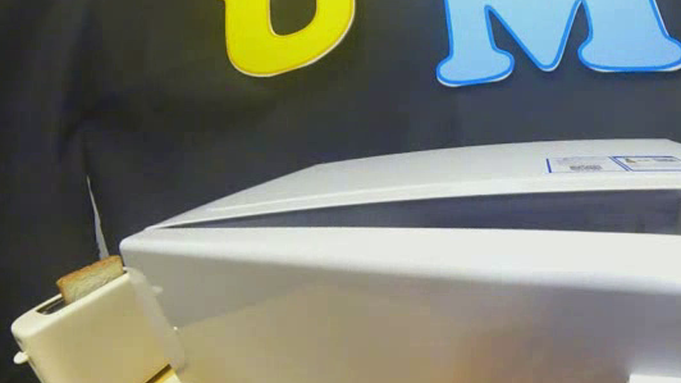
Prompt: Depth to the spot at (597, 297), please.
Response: Its depth is about 8.2 cm.

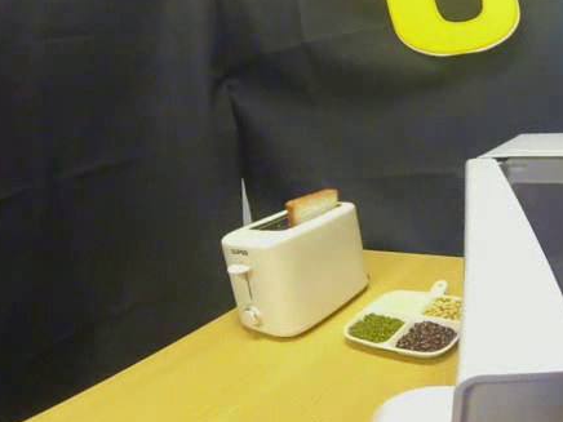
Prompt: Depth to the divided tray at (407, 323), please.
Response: Its depth is about 51.2 cm.

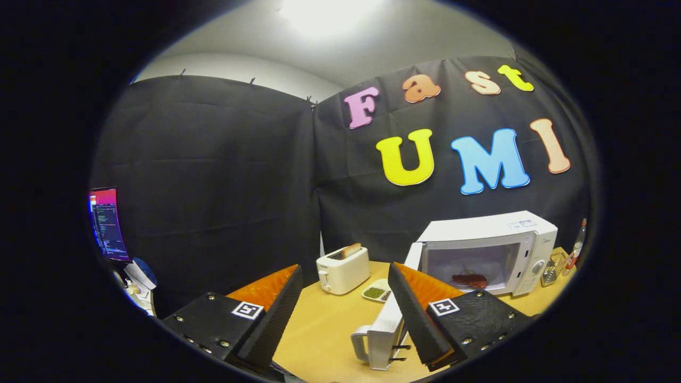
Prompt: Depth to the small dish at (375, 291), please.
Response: Its depth is about 52.0 cm.

